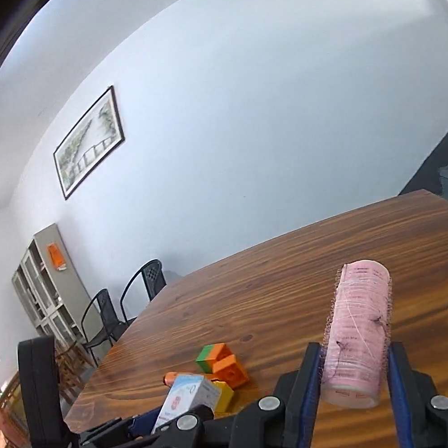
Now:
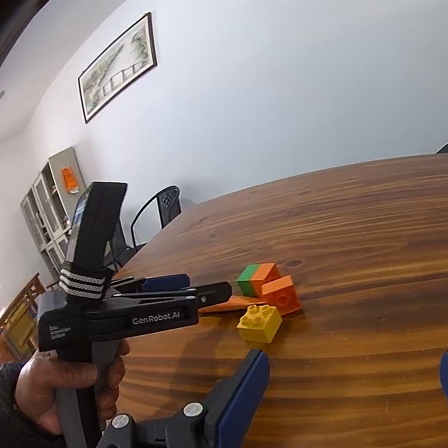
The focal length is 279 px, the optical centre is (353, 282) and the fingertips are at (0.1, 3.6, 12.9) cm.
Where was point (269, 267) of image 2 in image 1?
[219, 347]
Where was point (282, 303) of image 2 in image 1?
[231, 378]
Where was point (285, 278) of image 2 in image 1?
[230, 357]
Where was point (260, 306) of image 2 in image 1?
[214, 382]
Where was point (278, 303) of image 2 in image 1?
[227, 378]
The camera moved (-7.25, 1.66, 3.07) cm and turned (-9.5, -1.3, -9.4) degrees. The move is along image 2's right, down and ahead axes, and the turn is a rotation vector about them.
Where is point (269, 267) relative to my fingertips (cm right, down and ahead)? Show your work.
In image 1: (219, 347)
Lens distortion: too large to triangulate
Estimated depth ≈ 29.3 cm
Right of the camera ≈ -9.2 cm
Down from the camera ≈ -1.6 cm
Offset = (right, down, depth) - fingertips = (-9.2, -1.6, 29.3) - (0.1, 3.6, 12.9) = (-9.3, -5.2, 16.4) cm
Between the fingers? no
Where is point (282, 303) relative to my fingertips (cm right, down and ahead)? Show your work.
In image 1: (231, 378)
Lens distortion: too large to triangulate
Estimated depth ≈ 26.7 cm
Right of the camera = (x - centre x) × depth / focal length = (282 - 353) × 26.7 / 279 = -6.8 cm
Down from the camera = (y - centre y) × depth / focal length = (303 - 282) × 26.7 / 279 = 2.0 cm
Offset = (right, down, depth) - fingertips = (-6.8, 2.0, 26.7) - (0.1, 3.6, 12.9) = (-6.9, -1.6, 13.8) cm
Between the fingers? no
